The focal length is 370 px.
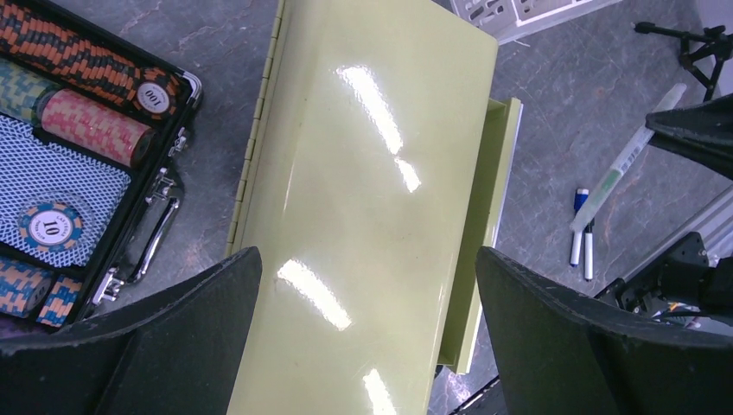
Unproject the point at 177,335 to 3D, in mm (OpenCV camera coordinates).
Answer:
(-44, 29, 84)

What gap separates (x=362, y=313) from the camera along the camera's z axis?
0.230 meters

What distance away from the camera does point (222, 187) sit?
0.378m

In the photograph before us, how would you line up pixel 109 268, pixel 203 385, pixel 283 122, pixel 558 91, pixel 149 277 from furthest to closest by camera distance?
pixel 558 91 → pixel 149 277 → pixel 109 268 → pixel 283 122 → pixel 203 385

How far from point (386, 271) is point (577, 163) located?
0.422 m

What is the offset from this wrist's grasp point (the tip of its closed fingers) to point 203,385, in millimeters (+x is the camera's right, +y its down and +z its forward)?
(-42, 27, -52)

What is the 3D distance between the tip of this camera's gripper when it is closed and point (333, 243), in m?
0.071

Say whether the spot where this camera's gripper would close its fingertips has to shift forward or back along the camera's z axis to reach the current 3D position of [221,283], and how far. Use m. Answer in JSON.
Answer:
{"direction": "back", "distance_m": 0.040}

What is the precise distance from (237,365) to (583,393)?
3.96 inches

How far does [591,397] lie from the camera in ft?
0.236

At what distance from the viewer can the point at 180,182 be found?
365 mm

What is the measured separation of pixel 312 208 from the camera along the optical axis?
0.210m

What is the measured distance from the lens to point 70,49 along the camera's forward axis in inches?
11.74

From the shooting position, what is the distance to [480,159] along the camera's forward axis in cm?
33.9

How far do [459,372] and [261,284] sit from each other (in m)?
0.201

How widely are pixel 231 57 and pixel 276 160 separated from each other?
231 millimetres

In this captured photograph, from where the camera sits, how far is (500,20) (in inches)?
15.79

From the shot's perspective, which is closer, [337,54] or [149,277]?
[337,54]

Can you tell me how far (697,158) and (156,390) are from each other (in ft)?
1.043

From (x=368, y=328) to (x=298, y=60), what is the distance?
16.3 centimetres

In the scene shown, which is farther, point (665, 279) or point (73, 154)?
point (665, 279)

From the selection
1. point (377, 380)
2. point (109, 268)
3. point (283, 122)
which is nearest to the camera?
point (283, 122)

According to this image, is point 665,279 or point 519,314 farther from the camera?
point 665,279

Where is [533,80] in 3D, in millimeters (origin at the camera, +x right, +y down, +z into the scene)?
(216, -172, 499)

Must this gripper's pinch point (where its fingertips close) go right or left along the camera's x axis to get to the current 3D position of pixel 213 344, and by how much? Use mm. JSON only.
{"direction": "left", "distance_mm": 42}

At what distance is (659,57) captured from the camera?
577 millimetres

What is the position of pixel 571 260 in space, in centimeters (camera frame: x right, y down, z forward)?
(28.4, 7.4, 53.0)
